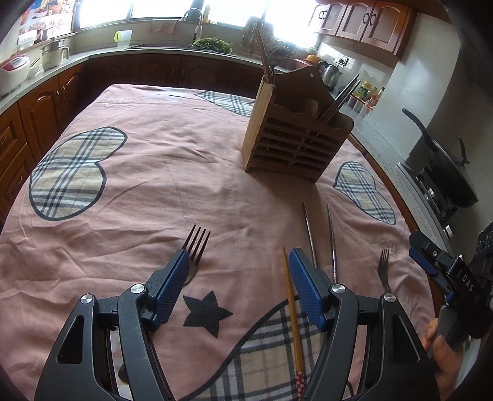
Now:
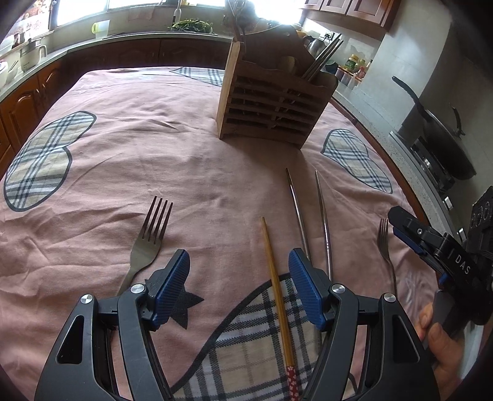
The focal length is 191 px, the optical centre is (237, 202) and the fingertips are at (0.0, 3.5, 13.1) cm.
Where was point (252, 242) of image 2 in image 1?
[273, 268]
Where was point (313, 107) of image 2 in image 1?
[330, 147]
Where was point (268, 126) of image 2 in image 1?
[289, 162]
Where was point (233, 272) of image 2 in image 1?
[257, 292]
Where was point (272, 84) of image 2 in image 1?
[297, 126]
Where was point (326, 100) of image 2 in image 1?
[341, 141]
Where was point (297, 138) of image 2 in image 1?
[313, 174]
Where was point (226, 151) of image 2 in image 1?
[252, 184]
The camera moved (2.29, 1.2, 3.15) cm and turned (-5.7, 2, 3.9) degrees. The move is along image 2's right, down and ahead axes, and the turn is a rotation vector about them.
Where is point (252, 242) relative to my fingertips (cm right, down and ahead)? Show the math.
In image 1: (273, 268)
Lens distortion: too large to triangulate
Depth by eye ~ 17.2 cm
Right of the camera = (x - centre x) * depth / focal length = (252 - 237) * 17.2 / 191 = 1.4 cm
Down from the camera = (y - centre y) * depth / focal length = (242 - 202) * 17.2 / 191 = 3.6 cm
From the fingertips = (right, down, depth) - fingertips = (1.4, 3.6, 17.2) - (0.0, 3.5, 13.1) = (1.4, 0.1, 4.1) cm
Between the fingers? no
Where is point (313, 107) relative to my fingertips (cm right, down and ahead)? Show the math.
In image 1: (330, 147)
Lens distortion: too large to triangulate
Depth by eye ~ 23.4 cm
Right of the camera ~ 11.0 cm
Down from the camera ~ -13.6 cm
From the fingertips = (right, down, depth) - fingertips = (11.0, -13.6, 23.4) - (0.0, 3.5, 13.1) = (11.0, -17.1, 10.3) cm
Between the fingers? no
